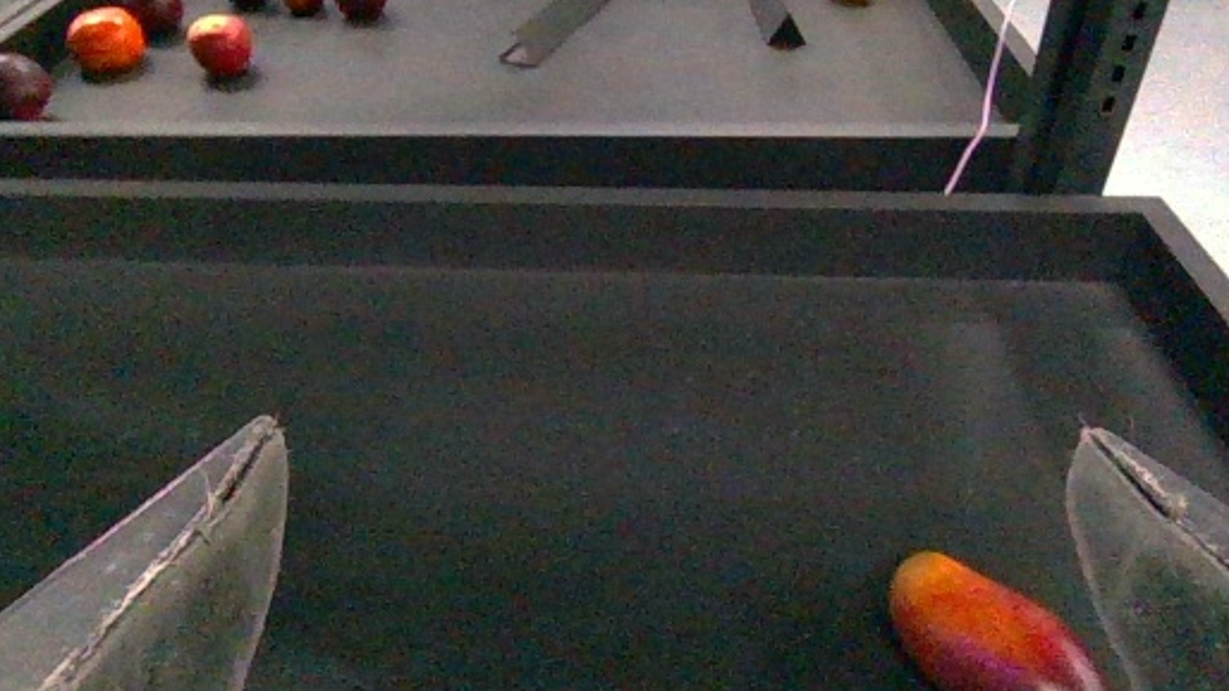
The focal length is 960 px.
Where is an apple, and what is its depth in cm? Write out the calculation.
Location: (218, 37)
Opposite edges: (190, 46), (252, 46)
Size in pixels = 252 - 190 = 62 px
Real size ≈ 7.2 cm
Distance = focal length · real size / size in pixels = 960 · 7.2 / 62 = 111.5 cm
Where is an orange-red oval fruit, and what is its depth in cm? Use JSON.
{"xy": [1015, 665], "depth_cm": 46.4}
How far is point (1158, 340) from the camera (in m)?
0.732
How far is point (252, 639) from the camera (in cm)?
9.1
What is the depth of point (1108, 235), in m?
0.780
